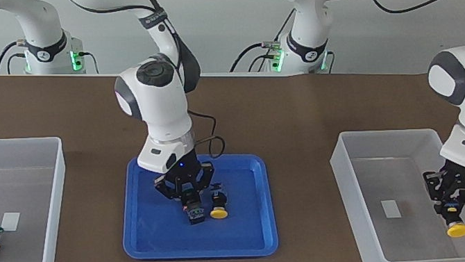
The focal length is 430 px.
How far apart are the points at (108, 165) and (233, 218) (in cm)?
33.2
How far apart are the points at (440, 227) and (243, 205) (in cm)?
45.6
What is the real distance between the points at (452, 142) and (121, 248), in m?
0.663
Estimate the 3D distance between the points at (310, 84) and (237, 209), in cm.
47.2
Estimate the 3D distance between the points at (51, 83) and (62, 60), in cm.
14.3
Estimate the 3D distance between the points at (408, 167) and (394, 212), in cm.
15.8
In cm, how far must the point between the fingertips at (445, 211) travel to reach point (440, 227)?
11.2
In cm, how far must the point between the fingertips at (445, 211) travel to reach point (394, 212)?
11.5
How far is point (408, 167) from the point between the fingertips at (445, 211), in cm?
20.8
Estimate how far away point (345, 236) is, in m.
0.954
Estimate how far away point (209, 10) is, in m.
1.817
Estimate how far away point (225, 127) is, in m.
1.137
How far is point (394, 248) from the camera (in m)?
0.940
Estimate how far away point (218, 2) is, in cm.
177.9
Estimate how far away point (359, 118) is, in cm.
115.8
